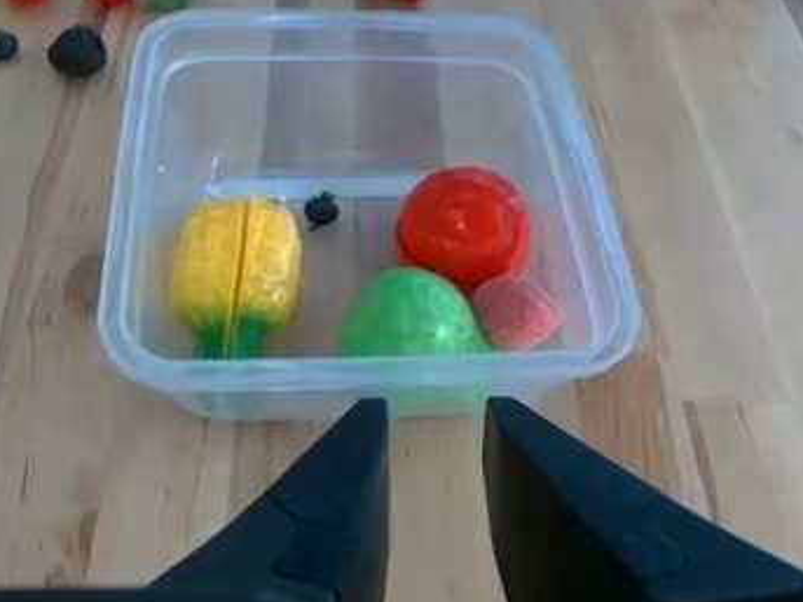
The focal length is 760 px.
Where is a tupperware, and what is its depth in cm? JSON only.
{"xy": [296, 106], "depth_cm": 32.8}
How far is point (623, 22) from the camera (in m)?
0.430
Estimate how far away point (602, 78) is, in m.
0.401
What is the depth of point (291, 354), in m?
0.289
